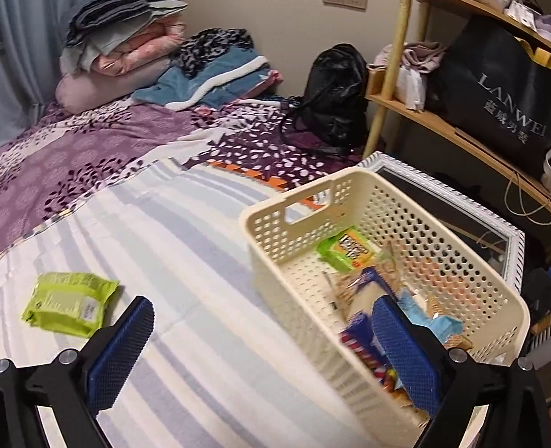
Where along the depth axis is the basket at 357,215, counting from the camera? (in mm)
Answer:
371 mm.
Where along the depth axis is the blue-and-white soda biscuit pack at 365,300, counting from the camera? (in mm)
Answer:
219 mm.
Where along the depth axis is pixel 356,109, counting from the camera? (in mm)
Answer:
729 mm.
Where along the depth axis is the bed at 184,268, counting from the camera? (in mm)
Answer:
342 mm.
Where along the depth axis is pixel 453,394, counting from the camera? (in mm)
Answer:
50 mm.
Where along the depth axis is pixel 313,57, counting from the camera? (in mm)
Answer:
921 mm.
